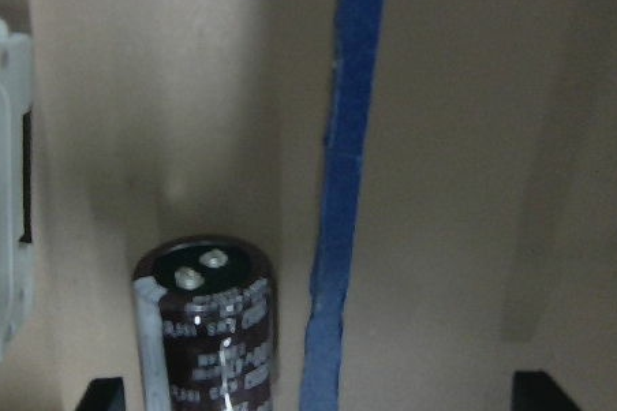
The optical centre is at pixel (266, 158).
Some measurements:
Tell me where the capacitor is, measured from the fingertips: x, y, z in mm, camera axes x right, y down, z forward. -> (-24, -13, -27)
